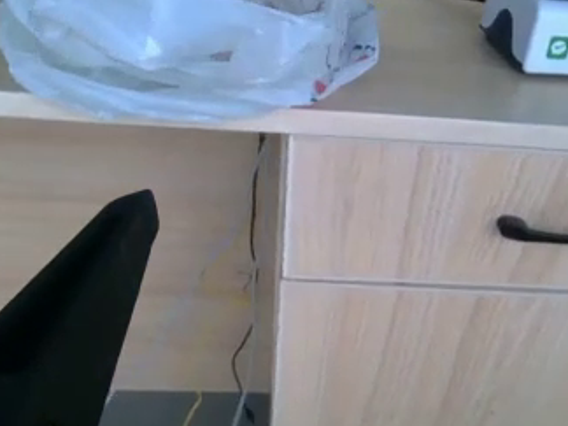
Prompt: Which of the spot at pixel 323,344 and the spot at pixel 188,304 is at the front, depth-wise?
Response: spot at pixel 323,344

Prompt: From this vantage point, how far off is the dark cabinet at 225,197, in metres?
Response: Not in this picture.

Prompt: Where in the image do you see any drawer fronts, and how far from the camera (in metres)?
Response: 447,230, 0.423 meters

